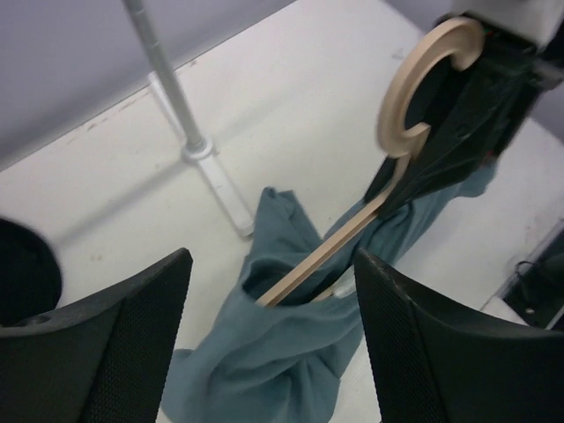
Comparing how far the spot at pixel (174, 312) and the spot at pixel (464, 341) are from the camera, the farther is the spot at pixel (174, 312).
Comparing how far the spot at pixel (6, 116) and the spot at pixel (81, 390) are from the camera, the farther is the spot at pixel (6, 116).
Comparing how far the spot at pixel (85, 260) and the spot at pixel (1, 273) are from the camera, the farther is the spot at pixel (85, 260).
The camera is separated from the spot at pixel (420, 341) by 0.077 meters.
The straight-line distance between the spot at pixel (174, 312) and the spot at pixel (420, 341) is 0.089 meters.
